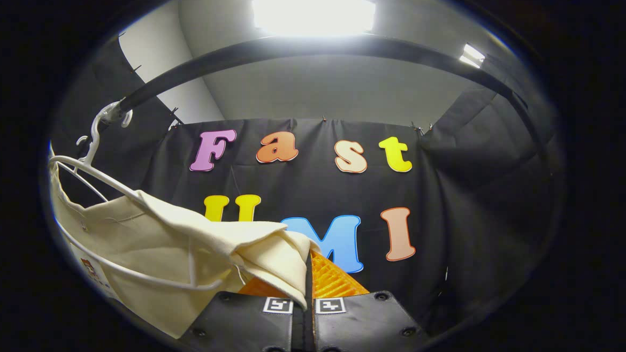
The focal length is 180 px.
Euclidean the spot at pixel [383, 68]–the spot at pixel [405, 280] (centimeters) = 218
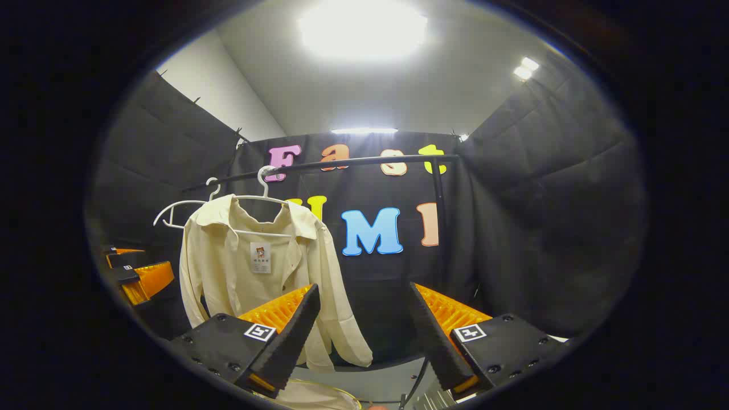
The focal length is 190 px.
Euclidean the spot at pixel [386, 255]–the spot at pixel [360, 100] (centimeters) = 216
